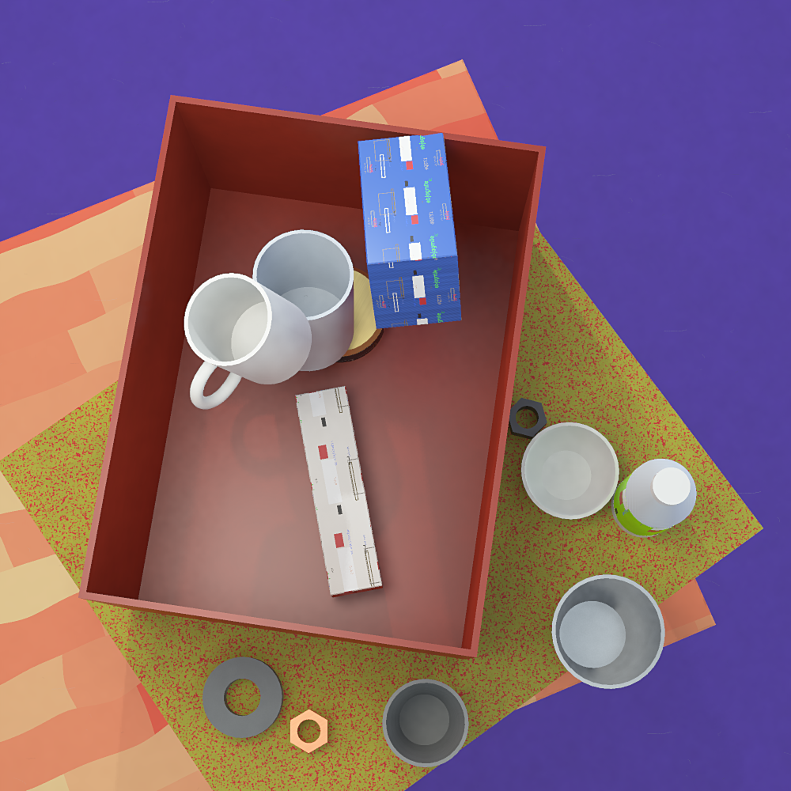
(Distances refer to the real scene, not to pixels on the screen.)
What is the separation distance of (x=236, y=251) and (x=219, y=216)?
0.04 meters

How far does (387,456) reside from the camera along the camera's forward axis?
1357 millimetres

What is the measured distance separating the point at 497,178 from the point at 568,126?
3.745ft

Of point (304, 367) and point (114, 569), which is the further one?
point (304, 367)

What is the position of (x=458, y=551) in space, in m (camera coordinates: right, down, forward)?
(0.056, 0.139, 1.341)

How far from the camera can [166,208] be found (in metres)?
1.21

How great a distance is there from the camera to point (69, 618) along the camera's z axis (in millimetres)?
1337

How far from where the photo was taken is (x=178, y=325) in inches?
52.73

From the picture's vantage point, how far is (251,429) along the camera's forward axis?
1.36m

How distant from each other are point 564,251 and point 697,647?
0.63 m

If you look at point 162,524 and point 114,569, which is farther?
point 162,524

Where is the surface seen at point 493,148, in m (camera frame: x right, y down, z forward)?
(0.078, -0.195, 1.188)

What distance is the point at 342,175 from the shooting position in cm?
130.9

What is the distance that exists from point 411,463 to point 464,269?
187 millimetres

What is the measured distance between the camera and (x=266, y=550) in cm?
134.3

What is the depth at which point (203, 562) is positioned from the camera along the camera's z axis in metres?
1.34

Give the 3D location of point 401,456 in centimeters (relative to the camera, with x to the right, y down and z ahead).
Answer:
(0.5, 5.5, 135.7)

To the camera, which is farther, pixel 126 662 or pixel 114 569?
pixel 126 662

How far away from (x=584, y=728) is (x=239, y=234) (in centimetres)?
110.2

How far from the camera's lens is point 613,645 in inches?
52.15

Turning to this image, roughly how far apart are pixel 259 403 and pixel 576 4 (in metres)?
1.27
